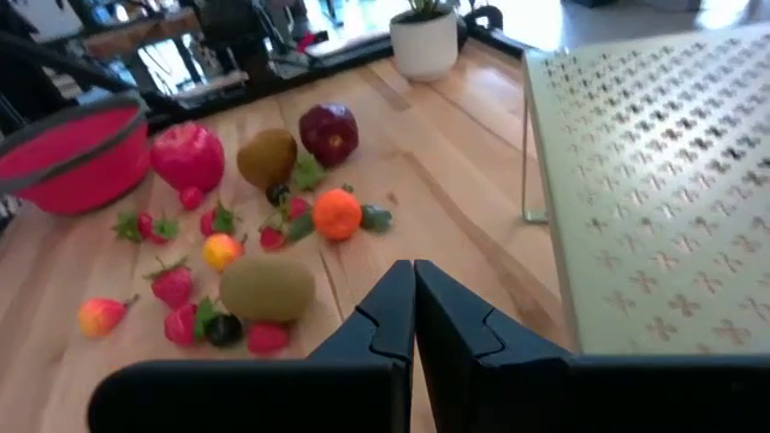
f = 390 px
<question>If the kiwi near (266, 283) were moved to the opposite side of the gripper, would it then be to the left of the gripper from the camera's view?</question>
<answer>no</answer>
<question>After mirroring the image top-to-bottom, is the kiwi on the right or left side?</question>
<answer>left</answer>
